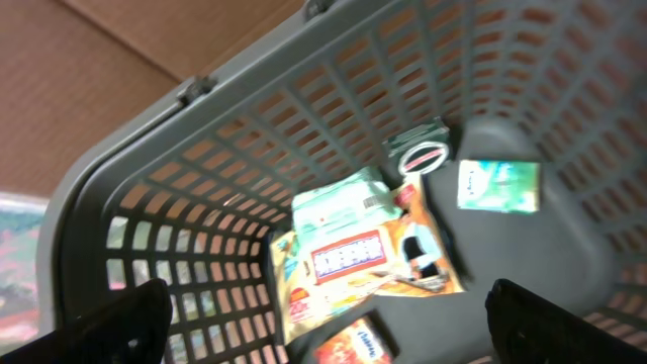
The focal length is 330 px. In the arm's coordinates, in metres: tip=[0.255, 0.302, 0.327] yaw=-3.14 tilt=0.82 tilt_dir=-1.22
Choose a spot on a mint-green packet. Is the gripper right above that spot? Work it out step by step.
Mint-green packet: pixel (497, 182)
Where the gripper would land: (412, 288)
Gap right in the picture ≈ 0.094 m
Gap up in the picture ≈ 0.108 m
Picture right, in the arm's axes = (cos(yaw), sin(yaw)) = (cos(-3.14), sin(-3.14)) = (-1.000, -0.002)
Picture up, in the arm's axes = (-sin(yaw), cos(yaw)) = (0.002, -1.000)
Move = gap right × picture right + gap up × picture up = 0.094 × (-1.000, -0.002) + 0.108 × (0.002, -1.000) = (-0.094, -0.108) m
New position = tip + move = (0.255, 0.302) + (-0.094, -0.108) = (0.161, 0.194) m
Length of the move = √((-0.094)² + (-0.108)²) = 0.143 m
Lined up (within 0.02 m)? 0.143 ≥ 0.02, so no
